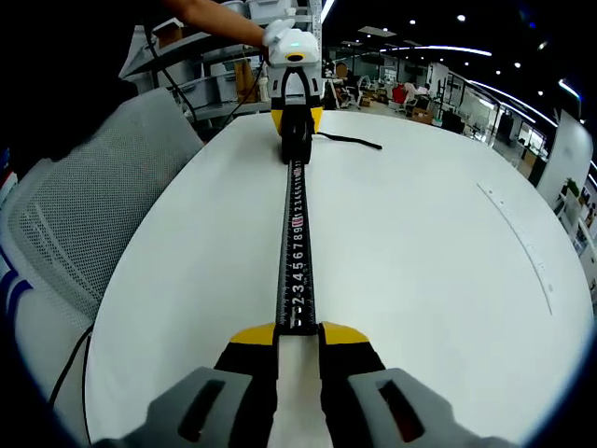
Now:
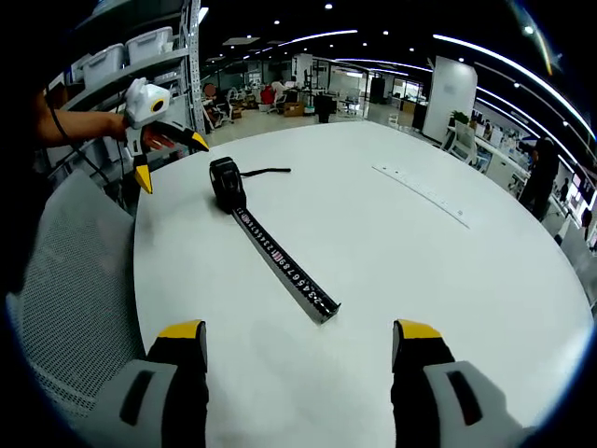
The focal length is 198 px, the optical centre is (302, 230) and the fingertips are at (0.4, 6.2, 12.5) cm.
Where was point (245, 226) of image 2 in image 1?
[291, 179]
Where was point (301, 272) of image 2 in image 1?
[308, 253]
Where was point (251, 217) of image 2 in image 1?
[303, 171]
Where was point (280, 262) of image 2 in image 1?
[295, 229]
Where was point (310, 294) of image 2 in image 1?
[295, 286]
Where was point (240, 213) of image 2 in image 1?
[296, 165]
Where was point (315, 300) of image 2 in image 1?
[296, 298]
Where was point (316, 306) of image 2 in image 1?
[288, 307]
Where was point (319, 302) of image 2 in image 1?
[299, 304]
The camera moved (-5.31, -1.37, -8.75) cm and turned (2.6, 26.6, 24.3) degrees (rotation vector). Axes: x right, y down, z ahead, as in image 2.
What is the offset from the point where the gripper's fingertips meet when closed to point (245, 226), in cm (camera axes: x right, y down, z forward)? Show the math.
In image 1: (291, 179)
Lens distortion: small
With the camera's turn undone = (291, 179) rotated by (-2.6, -26.6, -24.3) degrees = (169, 212)
Shift in x = 169 - 245 = -76 px
Pixels from centre = 169 - 302 = -133 px
Depth = (focal length * move right - pixels from centre * move ahead) / shift = (198 * (-5.31) - (-133) * (-8.75)) / (-76) = (-1051.38 - 1163.75) / (-76) = -2215.13 / (-76) = 29.1 cm
Right of the camera: about -8.5 cm
Down from the camera: about -0.7 cm
From the fingertips = (right, down, depth) - fingertips = (-8.5, -0.7, 29.1) - (0.4, 6.2, 12.5) = (-8.9, -6.9, 16.6) cm
Would closing now pinch that exact spot? no
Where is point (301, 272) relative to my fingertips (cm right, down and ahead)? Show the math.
In image 1: (308, 253)
Lens distortion: small
With the camera's turn undone = (308, 253) rotated by (-2.6, -26.6, -24.3) degrees = (226, 280)
Shift in x = 226 - 301 = -75 px
Pixels from centre = 226 - 302 = -76 px
Depth = (focal length * move right - pixels from centre * move ahead) / shift = (198 * (-5.31) - (-76) * (-8.75)) / (-75) = (-1051.38 - 665) / (-75) = -1716.38 / (-75) = 22.9 cm
Right of the camera = (x - centre x) * depth / focal length = (301 - 302) * 22.9 / 198 = -0.1 cm
Down from the camera = (y - centre y) * depth / focal length = (272 - 230) * 22.9 / 198 = 4.9 cm
From the fingertips = (right, down, depth) - fingertips = (-0.1, 4.9, 22.9) - (0.4, 6.2, 12.5) = (-0.5, -1.3, 10.4) cm
Would closing now pinch that exact spot? no
